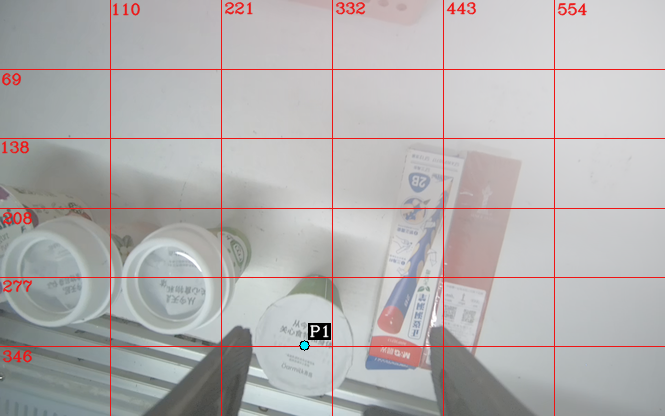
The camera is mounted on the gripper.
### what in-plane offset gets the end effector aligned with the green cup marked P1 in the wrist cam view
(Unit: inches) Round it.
1 left / 2 down

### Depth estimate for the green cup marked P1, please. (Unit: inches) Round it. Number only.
6

